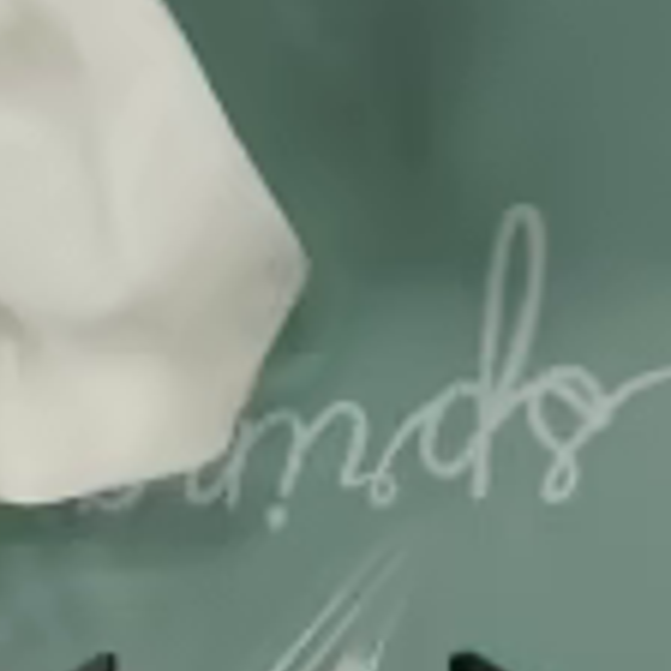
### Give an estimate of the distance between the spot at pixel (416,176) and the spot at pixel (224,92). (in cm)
Approximately 3.3 cm.

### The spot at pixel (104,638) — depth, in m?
0.265 m.

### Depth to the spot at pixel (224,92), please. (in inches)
I'd estimate 8.5 in.

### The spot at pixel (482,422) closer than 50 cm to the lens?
Yes

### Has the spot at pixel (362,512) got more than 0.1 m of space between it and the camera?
Yes

